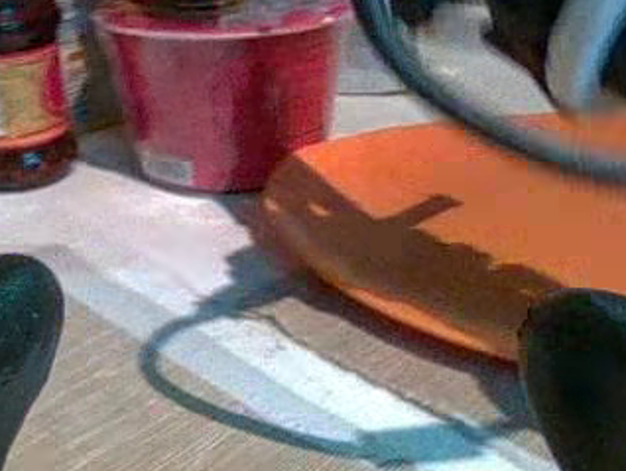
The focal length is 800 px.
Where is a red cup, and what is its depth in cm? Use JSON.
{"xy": [225, 91], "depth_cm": 36.3}
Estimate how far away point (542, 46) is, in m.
0.198
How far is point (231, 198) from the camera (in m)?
0.382
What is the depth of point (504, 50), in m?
0.219
